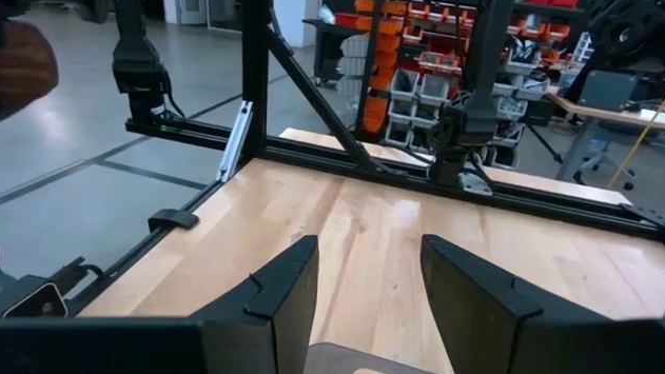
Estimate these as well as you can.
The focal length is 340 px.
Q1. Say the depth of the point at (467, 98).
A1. 0.53 meters

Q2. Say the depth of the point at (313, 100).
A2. 0.59 meters

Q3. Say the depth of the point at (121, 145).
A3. 2.46 meters

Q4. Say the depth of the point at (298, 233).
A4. 0.47 meters

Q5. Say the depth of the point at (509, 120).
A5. 2.02 meters

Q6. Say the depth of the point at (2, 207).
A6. 1.72 meters

